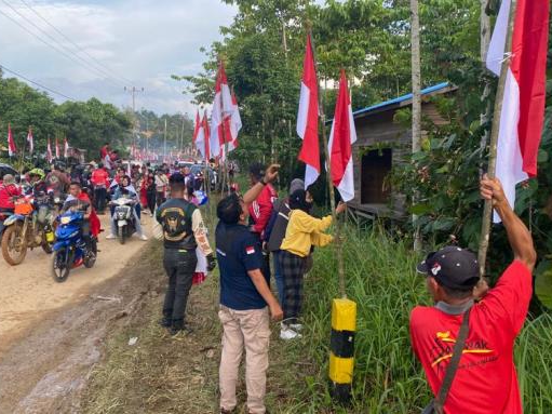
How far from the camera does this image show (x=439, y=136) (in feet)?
18.3

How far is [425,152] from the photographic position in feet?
15.3

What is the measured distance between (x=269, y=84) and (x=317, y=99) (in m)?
11.6

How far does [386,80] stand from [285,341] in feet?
52.0

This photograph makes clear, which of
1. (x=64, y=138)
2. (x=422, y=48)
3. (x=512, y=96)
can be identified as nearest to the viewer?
(x=512, y=96)

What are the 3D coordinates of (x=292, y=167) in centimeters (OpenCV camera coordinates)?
(54, -133, 1596)

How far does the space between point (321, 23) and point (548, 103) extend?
1301cm

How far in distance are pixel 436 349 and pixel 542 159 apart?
1.83 m

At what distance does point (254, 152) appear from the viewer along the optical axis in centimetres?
1575

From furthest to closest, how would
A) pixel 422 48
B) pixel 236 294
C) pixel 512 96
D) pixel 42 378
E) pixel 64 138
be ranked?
pixel 64 138 → pixel 422 48 → pixel 42 378 → pixel 236 294 → pixel 512 96

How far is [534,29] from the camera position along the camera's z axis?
2.39 metres

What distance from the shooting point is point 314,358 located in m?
4.29

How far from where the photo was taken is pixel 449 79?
422 cm

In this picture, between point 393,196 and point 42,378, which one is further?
point 393,196

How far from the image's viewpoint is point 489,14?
3.74 m

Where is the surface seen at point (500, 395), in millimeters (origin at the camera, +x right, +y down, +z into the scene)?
(941, 787, 1999)

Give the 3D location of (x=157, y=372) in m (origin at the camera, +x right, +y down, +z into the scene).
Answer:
(-1.10, 1.54, 4.46)

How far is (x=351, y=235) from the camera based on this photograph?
6978 mm

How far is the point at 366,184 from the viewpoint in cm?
1259

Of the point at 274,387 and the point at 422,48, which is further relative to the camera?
the point at 422,48

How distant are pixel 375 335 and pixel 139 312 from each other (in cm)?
350

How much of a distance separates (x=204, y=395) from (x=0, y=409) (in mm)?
1622

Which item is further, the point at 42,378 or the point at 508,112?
the point at 42,378
